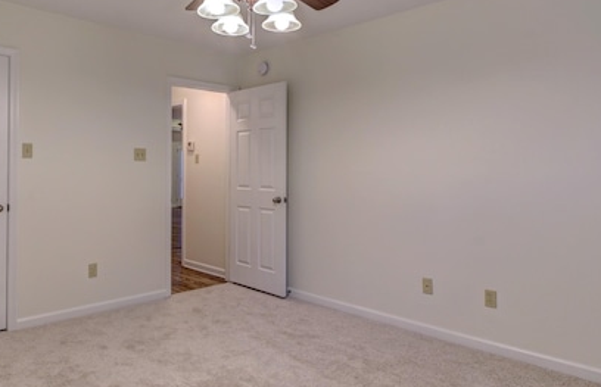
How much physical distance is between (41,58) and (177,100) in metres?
2.61

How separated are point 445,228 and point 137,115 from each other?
2.63 m

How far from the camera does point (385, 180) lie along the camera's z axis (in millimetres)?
3660

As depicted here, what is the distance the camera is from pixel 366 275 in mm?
3796

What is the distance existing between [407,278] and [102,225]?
96.5 inches

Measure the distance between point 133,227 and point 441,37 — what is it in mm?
2859

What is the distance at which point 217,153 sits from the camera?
4.99 m

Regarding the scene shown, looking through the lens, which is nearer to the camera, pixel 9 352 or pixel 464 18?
pixel 9 352

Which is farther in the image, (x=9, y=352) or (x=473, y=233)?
(x=473, y=233)

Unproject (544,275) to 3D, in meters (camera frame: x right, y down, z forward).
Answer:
(1.45, 0.49, 3.01)

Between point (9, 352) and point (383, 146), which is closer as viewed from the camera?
point (9, 352)

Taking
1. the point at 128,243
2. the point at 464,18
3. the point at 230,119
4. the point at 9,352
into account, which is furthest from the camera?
the point at 230,119

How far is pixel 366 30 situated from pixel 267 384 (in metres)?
2.72

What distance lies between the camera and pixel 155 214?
13.0 feet

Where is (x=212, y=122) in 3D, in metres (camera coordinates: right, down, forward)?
(-1.00, -0.80, 5.01)

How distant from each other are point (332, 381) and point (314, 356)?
344 millimetres

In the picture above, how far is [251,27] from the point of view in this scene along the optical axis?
228cm

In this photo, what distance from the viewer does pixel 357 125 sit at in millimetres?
3793

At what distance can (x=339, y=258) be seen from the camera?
395cm

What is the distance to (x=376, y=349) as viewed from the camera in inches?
123

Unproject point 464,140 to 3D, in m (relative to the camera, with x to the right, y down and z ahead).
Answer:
(1.10, -0.37, 3.27)

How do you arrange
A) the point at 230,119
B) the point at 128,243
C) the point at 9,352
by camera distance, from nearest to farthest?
the point at 9,352
the point at 128,243
the point at 230,119

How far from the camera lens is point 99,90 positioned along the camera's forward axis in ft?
11.5
